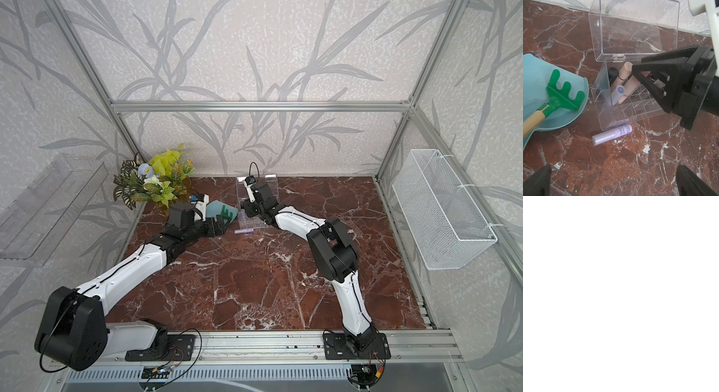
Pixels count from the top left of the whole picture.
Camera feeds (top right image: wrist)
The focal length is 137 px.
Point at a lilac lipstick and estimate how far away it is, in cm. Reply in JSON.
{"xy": [612, 134], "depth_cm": 25.7}
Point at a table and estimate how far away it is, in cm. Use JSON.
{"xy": [650, 174], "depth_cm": 26.9}
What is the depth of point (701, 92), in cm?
13.1
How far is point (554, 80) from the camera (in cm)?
24.9
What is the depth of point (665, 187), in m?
0.270
